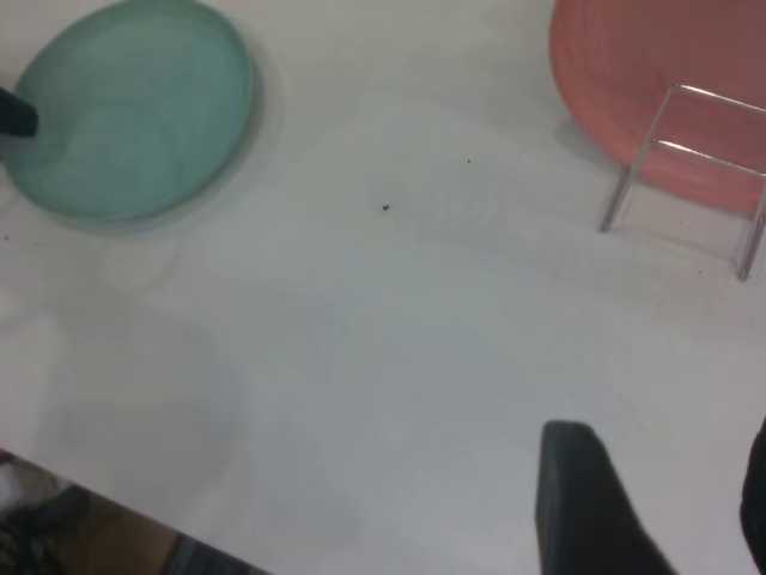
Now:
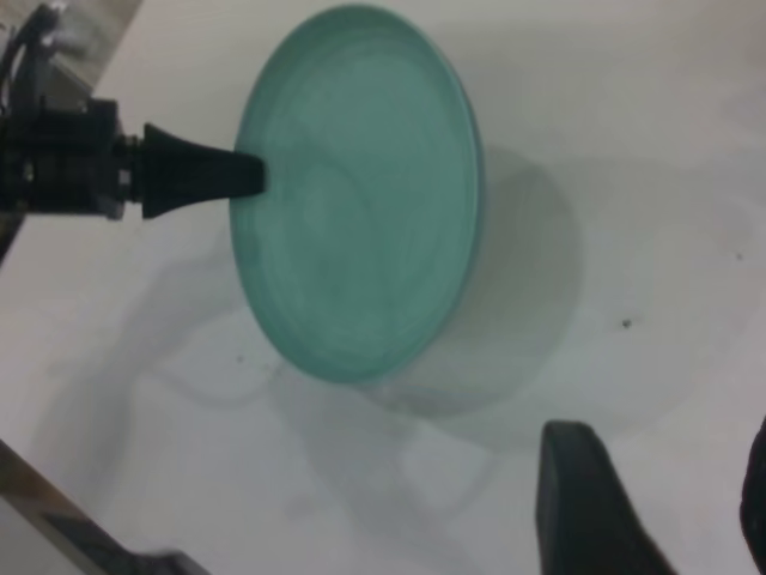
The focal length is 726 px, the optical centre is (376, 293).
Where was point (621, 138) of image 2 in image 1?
[383, 56]
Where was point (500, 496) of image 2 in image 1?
[276, 334]
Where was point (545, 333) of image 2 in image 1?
[317, 207]
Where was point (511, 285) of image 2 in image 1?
[289, 168]
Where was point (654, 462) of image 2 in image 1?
[399, 300]
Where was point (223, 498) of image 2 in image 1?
out of view
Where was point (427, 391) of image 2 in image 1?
[210, 254]
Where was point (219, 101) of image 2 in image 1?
out of view
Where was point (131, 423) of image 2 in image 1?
out of view
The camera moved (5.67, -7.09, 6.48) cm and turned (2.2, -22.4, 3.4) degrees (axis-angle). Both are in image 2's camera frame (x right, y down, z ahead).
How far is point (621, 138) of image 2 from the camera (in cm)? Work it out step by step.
In image 1: (383, 56)
Lens distortion: small
Corrected for the turn = (383, 56) rotated by (-2.2, 22.4, -3.4) degrees = (666, 60)
Disparity in y = 60 - 138 = -78 px
Pixels from centre = 60 - 293 = -233 px
Depth = (focal length * move down - pixels from centre * move ahead) / disparity = (726 * (-7.09) - (-233) * 6.48) / (-78) = (-5147.34 - (-1509.84)) / (-78) = -3637.5 / (-78) = 46.6 cm
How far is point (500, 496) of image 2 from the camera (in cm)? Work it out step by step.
In image 1: (276, 334)
Lens distortion: small
Corrected for the turn = (276, 334) rotated by (-2.2, 22.4, -3.4) degrees = (568, 361)
Disparity in y = 361 - 496 = -135 px
Pixels from centre = 361 - 293 = 68 px
Depth = (focal length * move down - pixels from centre * move ahead) / disparity = (726 * (-7.09) - 68 * 6.48) / (-135) = (-5147.34 - 440.64) / (-135) = -5587.98 / (-135) = 41.4 cm
